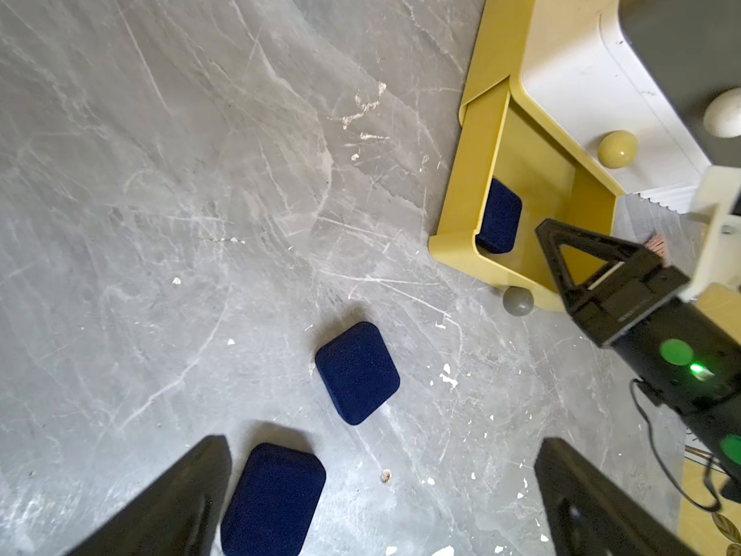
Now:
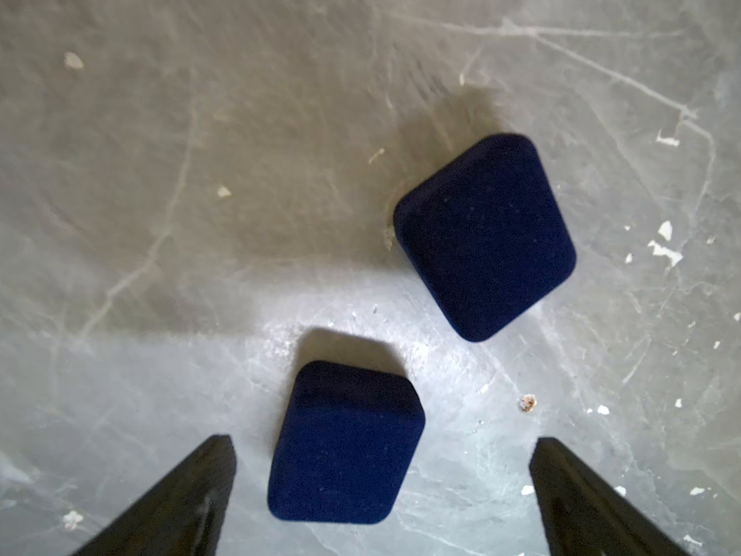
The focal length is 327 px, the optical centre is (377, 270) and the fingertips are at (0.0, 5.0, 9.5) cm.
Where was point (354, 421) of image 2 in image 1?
[286, 474]
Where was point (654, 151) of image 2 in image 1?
[435, 330]
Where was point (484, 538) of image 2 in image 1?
out of view
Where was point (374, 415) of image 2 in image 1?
[298, 471]
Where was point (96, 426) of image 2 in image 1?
[104, 496]
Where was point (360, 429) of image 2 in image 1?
[287, 481]
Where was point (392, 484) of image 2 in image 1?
[304, 524]
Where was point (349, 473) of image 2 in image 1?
[278, 514]
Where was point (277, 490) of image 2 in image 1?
[233, 528]
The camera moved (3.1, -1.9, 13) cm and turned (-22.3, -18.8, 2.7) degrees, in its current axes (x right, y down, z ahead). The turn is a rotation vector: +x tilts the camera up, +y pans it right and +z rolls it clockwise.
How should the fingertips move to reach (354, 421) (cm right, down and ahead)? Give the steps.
Same point in image 1: (286, 474)
Lens distortion: small, but non-square pixels can throw off triangulation
Estimated depth ≈ 11.9 cm
Right of the camera ≈ -0.9 cm
Down from the camera ≈ 5.1 cm
From the fingertips = (right, down, depth) - fingertips = (-0.9, 5.1, 11.9) - (0.0, 5.0, 9.5) = (-0.9, 0.1, 2.4) cm
Between the fingers? no
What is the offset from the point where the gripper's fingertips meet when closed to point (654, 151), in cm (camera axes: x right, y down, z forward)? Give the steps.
Same point in image 1: (435, 330)
Lens distortion: small
With the camera's turn undone = (435, 330) rotated by (22.3, 18.8, -2.7) degrees = (559, 193)
Shift in x = 559 - 654 = -95 px
Pixels from centre = 559 - 377 = 182 px
Depth = (focal length × move right - pixels from centre × move ahead) / shift = (327 × 3.1 - 182 × 13) / (-95) = (1013.7 - 2366) / (-95) = -1352.3 / (-95) = 14.2 cm
Right of the camera ≈ 12.0 cm
Down from the camera ≈ -4.9 cm
From the fingertips = (right, down, depth) - fingertips = (12.0, -4.9, 14.2) - (0.0, 5.0, 9.5) = (12.0, -9.9, 4.7) cm
Between the fingers? no
